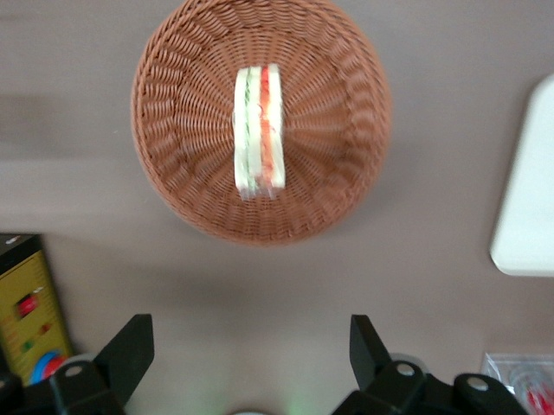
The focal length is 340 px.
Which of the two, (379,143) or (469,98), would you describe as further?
(469,98)

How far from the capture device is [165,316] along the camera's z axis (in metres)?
0.543

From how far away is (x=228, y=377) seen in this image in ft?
1.919

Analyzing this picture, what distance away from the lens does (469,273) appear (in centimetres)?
49.4

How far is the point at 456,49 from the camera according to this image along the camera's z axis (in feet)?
1.281

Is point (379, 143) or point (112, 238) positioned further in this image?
point (112, 238)

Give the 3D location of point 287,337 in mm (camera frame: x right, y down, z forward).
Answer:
(14, 206, 548)

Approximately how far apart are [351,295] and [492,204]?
0.234 metres

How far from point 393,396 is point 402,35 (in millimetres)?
407

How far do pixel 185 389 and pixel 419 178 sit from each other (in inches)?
20.89

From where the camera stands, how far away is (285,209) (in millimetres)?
452

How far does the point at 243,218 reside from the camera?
0.449 m

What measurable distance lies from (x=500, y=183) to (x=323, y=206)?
0.791ft

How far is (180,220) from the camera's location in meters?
0.483

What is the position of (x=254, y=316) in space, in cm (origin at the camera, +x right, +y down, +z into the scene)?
(-4.1, 16.6, 53.6)

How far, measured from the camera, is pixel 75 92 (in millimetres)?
425

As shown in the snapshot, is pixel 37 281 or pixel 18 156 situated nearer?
pixel 18 156

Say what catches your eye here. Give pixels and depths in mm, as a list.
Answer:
- round reddish-brown wicker basket (341, 172): 428 mm
- cream tray (530, 217): 458 mm
- yellow box (23, 316): 462 mm
- sandwich (259, 130): 344 mm
